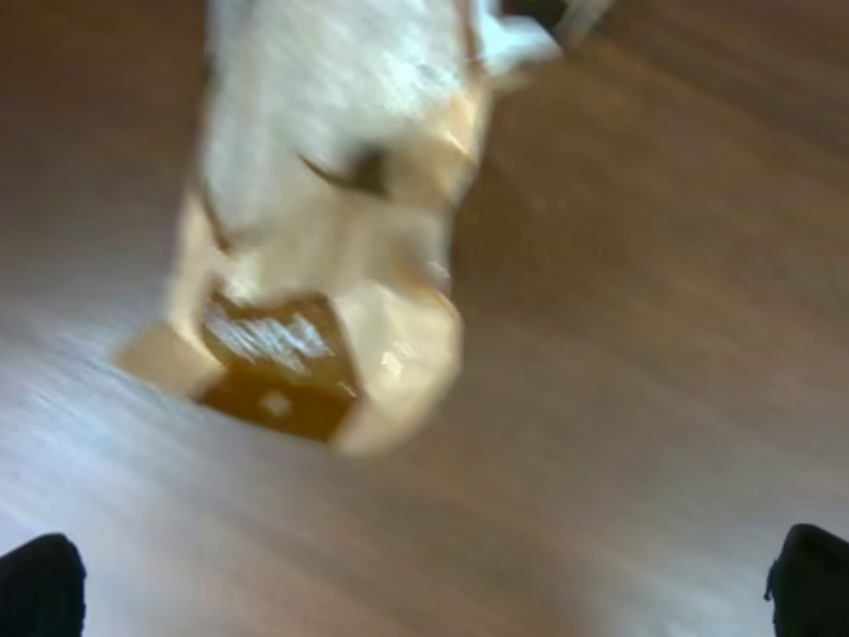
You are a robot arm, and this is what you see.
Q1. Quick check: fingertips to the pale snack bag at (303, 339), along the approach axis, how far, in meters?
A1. around 0.109m

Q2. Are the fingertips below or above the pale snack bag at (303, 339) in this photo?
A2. below

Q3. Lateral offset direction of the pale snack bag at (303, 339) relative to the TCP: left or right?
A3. left

